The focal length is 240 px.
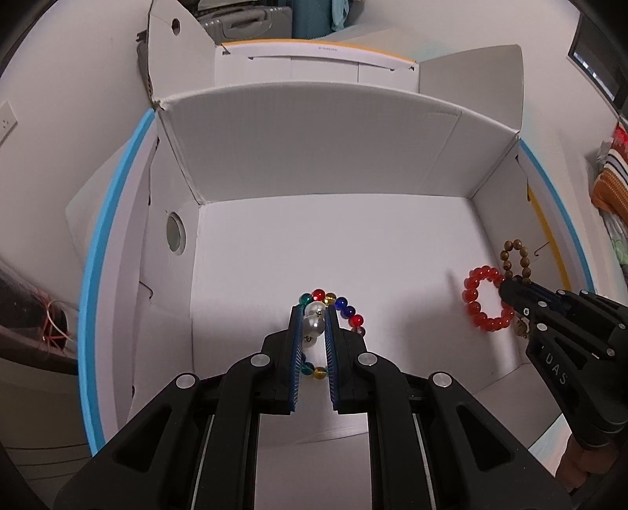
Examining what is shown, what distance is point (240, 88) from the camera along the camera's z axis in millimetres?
123

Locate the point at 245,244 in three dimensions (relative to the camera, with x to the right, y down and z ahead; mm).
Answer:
(-59, -11, 207)

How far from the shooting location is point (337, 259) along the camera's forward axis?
209 mm

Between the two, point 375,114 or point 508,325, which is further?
point 508,325

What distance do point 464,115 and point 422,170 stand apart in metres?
0.076

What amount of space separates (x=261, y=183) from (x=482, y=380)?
28.8 centimetres

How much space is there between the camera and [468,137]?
0.172 meters

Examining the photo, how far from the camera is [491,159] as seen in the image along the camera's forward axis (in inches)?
7.69

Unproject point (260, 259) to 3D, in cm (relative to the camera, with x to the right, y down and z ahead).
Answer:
(-4.3, 0.2, 20.3)

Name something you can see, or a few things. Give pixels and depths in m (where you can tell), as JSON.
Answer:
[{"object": "white cardboard box", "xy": [314, 164], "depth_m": 0.198}, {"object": "multicoloured bead bracelet", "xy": [347, 310]}, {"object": "wooden beads", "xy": [515, 257]}, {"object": "red bracelet", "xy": [486, 297]}]

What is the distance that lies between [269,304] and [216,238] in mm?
79

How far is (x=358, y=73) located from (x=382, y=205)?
0.825ft

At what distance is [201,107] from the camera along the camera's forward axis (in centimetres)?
12.9

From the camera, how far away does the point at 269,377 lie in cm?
7.2

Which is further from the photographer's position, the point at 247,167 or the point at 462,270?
the point at 462,270

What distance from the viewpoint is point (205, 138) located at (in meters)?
0.153

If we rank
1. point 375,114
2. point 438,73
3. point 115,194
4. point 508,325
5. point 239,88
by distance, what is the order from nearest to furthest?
point 115,194, point 239,88, point 375,114, point 508,325, point 438,73

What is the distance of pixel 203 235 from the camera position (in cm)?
20.8
